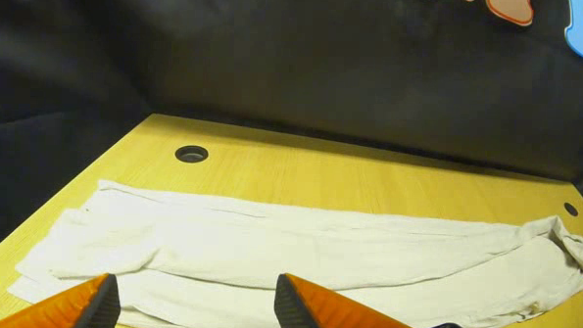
more distant of the surface at (224,257) / the surface at (403,201)	the surface at (403,201)
the surface at (400,203) vs the surface at (317,154) closest	the surface at (400,203)
more distant: the surface at (403,41) or the surface at (34,149)	the surface at (34,149)
